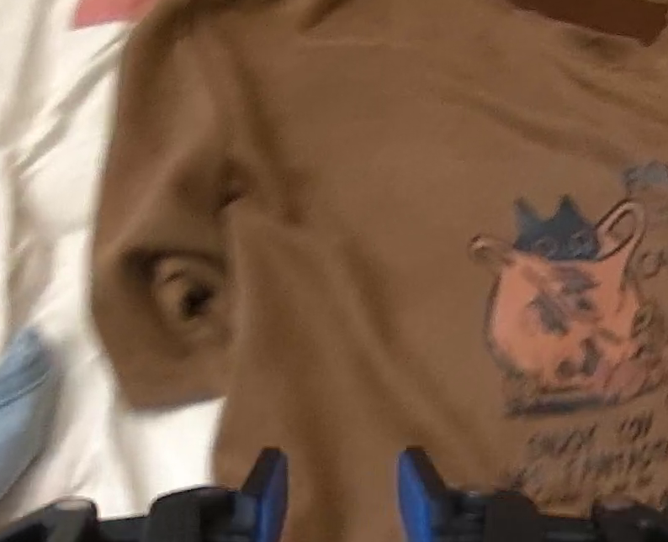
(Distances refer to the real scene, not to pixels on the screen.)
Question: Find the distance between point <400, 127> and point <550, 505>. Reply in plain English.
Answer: ~227mm

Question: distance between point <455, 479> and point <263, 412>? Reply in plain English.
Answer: That's roughly 95mm.

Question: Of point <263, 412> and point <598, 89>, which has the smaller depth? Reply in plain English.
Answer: Point <263, 412>, by the look of it.

